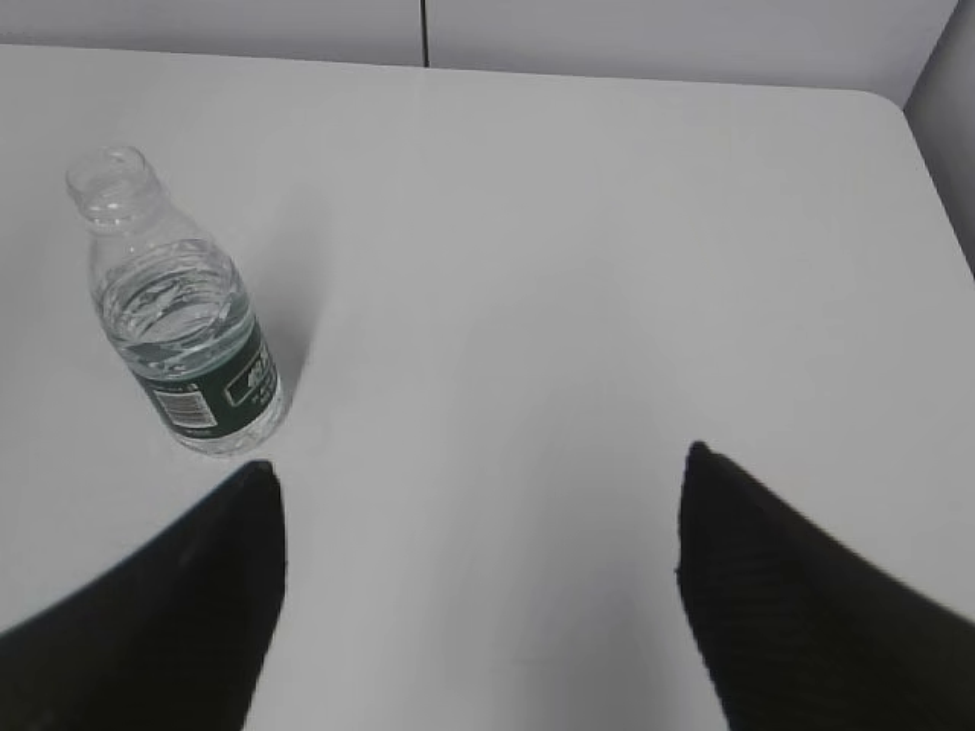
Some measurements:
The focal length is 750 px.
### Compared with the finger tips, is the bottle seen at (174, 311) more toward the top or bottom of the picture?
The bottle seen at (174, 311) is closer to the top edge than the finger tips.

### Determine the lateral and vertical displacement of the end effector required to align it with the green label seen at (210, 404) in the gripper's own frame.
Shift 12.4 centimeters left and 10.0 centimeters down.

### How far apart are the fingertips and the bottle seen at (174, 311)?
I'd put it at 23.4 centimeters.

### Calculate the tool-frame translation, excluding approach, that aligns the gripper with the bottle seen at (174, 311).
It's 12.5 centimeters left and 4.6 centimeters down in the gripper's frame.

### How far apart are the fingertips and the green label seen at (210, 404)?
I'd put it at 26.3 centimeters.

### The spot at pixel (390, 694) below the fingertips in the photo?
Yes.

